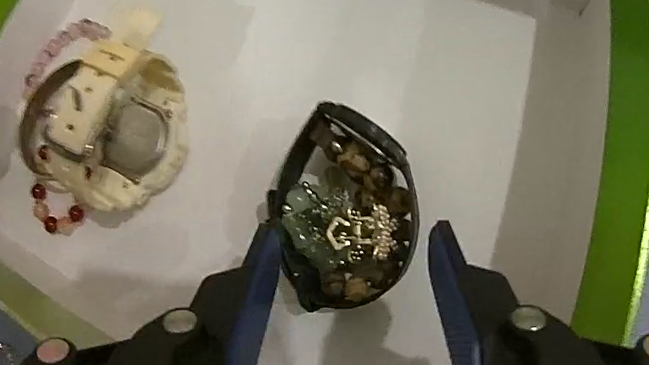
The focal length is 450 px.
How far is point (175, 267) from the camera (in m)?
0.170
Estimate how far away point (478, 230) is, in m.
0.172
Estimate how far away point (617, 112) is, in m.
0.137
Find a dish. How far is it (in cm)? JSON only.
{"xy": [365, 128], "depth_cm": 15.3}
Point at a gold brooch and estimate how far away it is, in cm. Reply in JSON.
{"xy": [357, 230], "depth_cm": 15.2}
